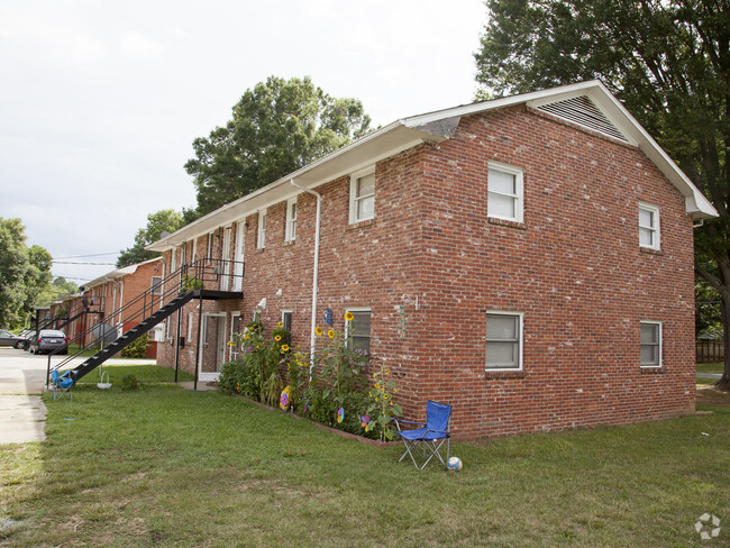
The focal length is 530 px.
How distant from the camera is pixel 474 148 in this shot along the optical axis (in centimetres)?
949

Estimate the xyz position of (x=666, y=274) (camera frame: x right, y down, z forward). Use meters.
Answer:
(7.06, 0.01, 12.46)

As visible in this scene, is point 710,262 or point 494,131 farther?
point 710,262

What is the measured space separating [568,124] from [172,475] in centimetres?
966

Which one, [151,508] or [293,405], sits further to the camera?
[293,405]

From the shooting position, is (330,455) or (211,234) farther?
(211,234)

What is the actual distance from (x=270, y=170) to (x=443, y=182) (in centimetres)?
2470

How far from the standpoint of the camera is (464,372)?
351 inches

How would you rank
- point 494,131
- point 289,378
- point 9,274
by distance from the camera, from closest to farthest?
point 494,131 → point 289,378 → point 9,274

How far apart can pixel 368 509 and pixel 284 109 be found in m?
33.7

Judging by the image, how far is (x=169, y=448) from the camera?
25.4 feet

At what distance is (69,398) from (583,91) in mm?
13279

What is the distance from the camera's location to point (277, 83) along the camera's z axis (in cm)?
3609

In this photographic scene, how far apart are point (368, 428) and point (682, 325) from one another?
29.0 ft

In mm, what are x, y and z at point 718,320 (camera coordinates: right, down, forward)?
(24767, 3268, 37344)

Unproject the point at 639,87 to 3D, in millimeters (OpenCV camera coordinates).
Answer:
(8797, -5991, 17062)

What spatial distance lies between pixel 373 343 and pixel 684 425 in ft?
22.8

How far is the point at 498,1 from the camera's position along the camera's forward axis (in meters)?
18.6

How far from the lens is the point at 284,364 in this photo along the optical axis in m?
12.8

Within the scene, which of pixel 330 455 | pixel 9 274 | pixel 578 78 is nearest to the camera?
pixel 330 455

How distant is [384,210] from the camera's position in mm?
9648

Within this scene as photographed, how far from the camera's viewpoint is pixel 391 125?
8.45 metres

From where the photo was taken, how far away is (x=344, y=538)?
187 inches
